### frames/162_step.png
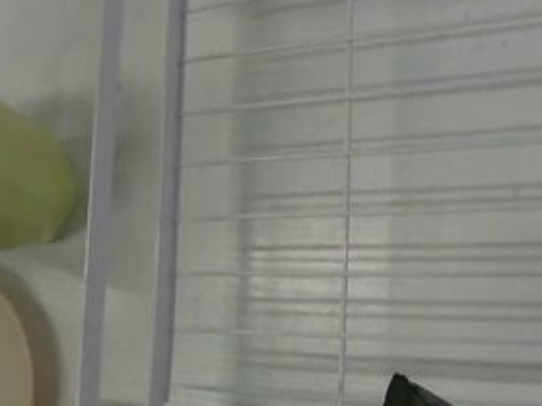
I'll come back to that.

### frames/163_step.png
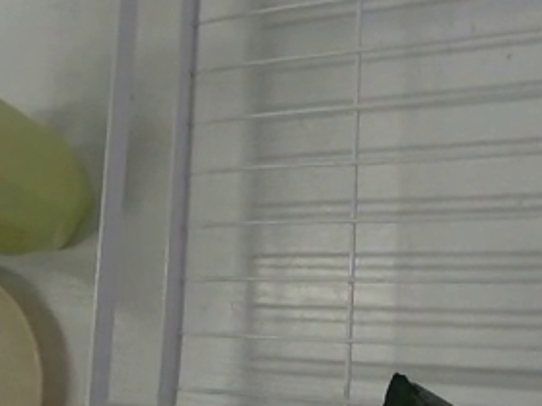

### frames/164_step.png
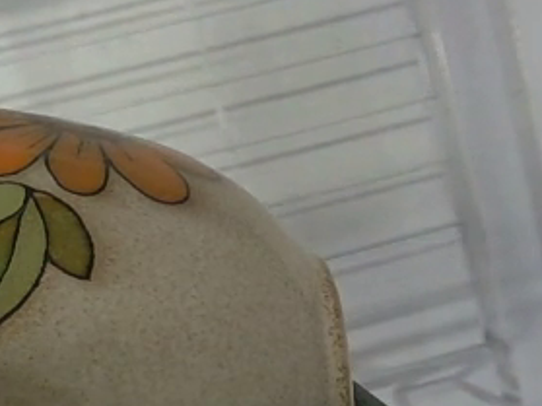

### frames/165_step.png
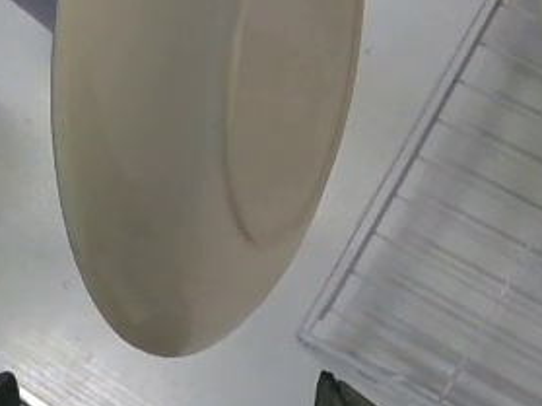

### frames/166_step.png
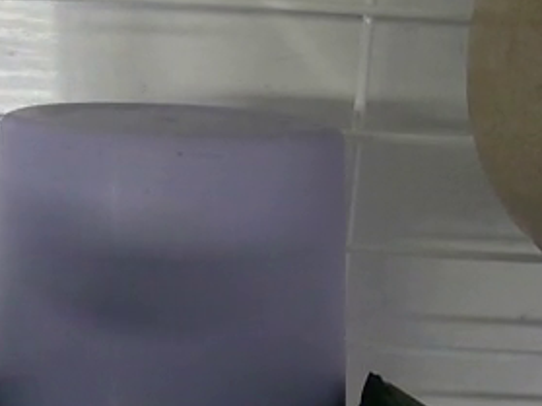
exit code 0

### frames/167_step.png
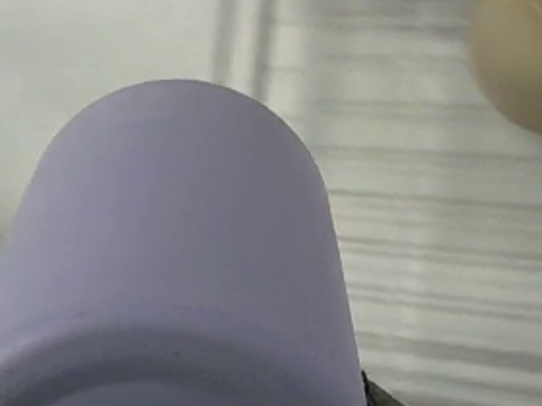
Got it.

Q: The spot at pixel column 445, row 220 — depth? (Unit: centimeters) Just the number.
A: 43.9
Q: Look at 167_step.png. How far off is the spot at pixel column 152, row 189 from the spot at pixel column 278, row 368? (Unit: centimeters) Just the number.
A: 4.3
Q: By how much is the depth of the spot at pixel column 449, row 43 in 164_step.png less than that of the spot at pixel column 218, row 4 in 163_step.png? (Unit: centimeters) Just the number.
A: 7.3
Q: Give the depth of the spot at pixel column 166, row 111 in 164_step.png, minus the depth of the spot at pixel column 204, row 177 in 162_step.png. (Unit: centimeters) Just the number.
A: -6.5
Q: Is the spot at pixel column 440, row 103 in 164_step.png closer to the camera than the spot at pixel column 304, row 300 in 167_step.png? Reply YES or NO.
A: NO
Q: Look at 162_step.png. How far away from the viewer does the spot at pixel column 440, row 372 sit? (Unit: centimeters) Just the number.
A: 34.8
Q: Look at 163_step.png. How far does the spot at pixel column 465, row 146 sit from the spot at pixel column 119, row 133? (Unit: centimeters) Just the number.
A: 16.3
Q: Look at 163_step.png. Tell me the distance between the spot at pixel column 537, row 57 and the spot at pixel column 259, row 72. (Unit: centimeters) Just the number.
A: 13.9
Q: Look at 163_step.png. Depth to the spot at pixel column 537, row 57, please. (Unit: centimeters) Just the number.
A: 37.5
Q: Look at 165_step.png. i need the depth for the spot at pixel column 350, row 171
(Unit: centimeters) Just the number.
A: 52.1
